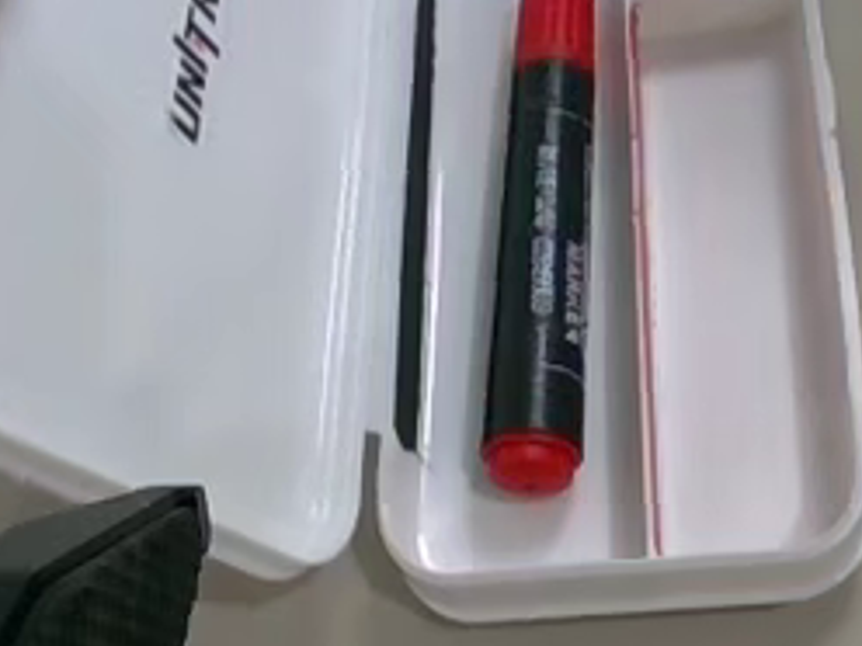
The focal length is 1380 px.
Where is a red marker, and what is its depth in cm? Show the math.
Location: (543, 224)
Opposite edges: (503, 227), (590, 231)
Apparent size = √((590 − 503)² + (231 − 227)²) = 87 px
Actual size ≈ 1.7 cm
Depth = focal length × actual size / apparent size = 1380 × 1.7 / 87 = 27.0 cm
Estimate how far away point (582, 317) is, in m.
0.262
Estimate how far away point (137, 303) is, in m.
0.215
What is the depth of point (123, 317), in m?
0.212
